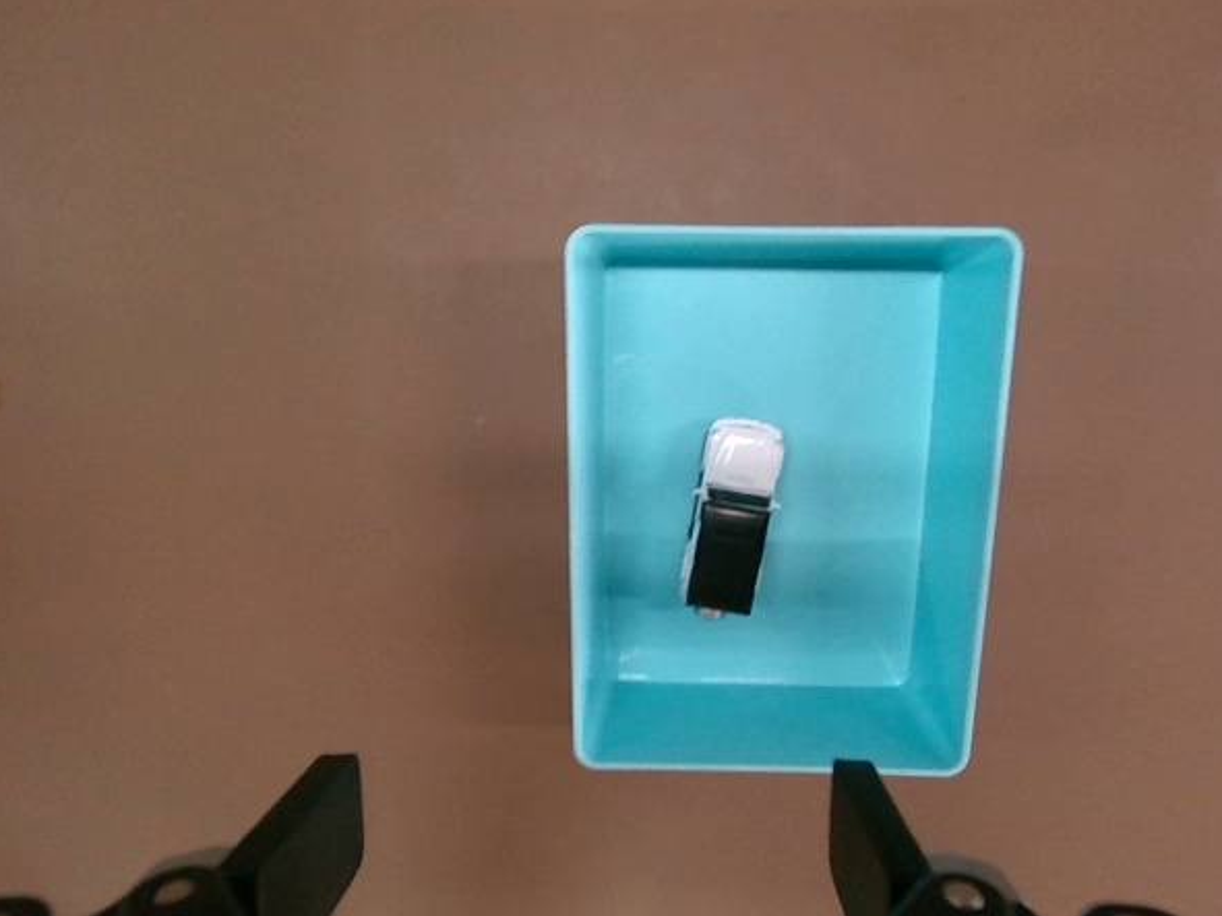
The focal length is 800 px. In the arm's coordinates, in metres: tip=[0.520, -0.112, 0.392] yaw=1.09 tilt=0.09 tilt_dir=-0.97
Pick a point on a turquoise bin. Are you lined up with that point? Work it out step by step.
Turquoise bin: pixel (865, 340)
Where the gripper would land: (658, 466)
Offset right in the image ≈ 0.136 m
Offset up in the image ≈ 0.085 m
Image right, in the arm's axes = (cos(yaw), sin(yaw)) = (cos(1.09), sin(1.09)) = (0.462, 0.887)
Image up, in the arm's axes = (-sin(yaw), cos(yaw)) = (-0.887, 0.462)
Move = offset right * image right + offset up * image up = 0.136 * (0.462, 0.887) + 0.085 * (-0.887, 0.462) = (-0.013, 0.160) m
New position = tip + move = (0.520, -0.112) + (-0.013, 0.160) = (0.507, 0.048) m
Distance to move = sqrt((-0.013)^2 + 0.160^2) = 0.161 m
Lined up (within 0.02 m)? 0.161 >= 0.02, so no
